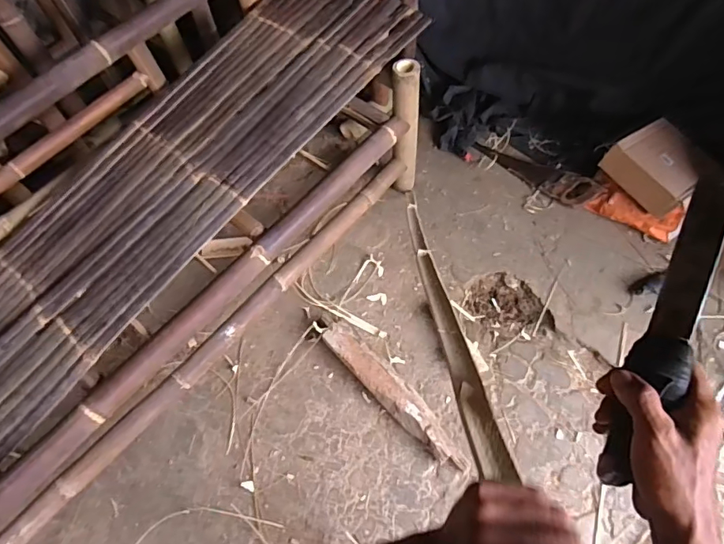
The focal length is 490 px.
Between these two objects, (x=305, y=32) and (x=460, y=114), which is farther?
(x=460, y=114)

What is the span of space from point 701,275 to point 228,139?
3.990 ft

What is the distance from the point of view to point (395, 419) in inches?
53.90

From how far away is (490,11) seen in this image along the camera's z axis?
1695mm

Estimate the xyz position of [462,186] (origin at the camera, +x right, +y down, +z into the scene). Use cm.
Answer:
(35.1, -29.9, 171.5)

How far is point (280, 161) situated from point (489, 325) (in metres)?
0.783

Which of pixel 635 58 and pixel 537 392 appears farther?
pixel 635 58

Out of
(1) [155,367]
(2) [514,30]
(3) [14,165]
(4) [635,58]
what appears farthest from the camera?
(2) [514,30]

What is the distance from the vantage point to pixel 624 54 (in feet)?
5.108

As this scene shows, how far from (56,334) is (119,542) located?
55.3 centimetres

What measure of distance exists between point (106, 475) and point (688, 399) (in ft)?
4.648

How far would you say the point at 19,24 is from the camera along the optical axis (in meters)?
1.510

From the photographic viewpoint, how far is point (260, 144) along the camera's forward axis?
133.4cm

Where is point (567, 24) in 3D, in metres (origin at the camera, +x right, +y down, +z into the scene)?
(0.684, -0.821, 1.625)

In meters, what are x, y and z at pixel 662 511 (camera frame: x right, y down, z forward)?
(0.214, 0.170, 0.346)

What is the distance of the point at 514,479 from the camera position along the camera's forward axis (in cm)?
34.6

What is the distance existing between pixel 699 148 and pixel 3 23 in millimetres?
2097

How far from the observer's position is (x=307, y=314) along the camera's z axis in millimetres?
1541

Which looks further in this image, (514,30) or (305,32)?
(514,30)

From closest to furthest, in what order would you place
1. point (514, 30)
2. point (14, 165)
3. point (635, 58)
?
point (14, 165) → point (635, 58) → point (514, 30)

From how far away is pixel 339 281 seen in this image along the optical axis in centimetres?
158.2

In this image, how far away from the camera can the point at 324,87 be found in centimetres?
137.9

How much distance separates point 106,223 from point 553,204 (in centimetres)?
135.1
